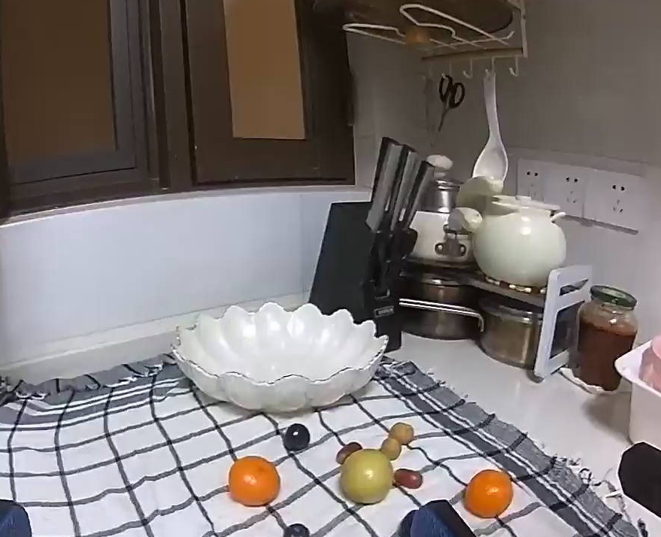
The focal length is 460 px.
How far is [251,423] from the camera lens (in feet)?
1.647

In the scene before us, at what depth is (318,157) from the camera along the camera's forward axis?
2.973 feet

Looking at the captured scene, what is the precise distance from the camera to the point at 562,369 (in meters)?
0.687

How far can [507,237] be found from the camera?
2.153 feet

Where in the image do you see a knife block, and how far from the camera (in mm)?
[366, 282], 694 mm

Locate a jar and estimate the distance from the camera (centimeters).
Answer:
(607, 335), 60.6 centimeters

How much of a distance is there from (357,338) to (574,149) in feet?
1.730

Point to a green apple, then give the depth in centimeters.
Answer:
(366, 475), 36.5 centimeters

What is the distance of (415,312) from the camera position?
0.813m

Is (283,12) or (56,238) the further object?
(283,12)

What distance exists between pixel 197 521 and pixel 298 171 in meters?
0.680

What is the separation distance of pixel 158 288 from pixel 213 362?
0.150m

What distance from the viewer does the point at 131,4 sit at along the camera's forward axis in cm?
69.9

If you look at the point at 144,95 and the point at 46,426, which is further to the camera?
the point at 144,95

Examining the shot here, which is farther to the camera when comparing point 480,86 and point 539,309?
point 480,86

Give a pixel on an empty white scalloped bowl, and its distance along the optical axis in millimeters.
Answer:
[277, 357], 671 millimeters

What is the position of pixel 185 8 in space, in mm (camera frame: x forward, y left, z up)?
(691, 215, 468)

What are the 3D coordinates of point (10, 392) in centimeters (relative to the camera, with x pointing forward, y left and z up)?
(49.2, 42.4, -15.1)

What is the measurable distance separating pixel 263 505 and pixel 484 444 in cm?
26.2

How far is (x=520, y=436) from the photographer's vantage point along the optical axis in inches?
18.89

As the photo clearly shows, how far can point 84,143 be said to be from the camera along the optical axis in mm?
701
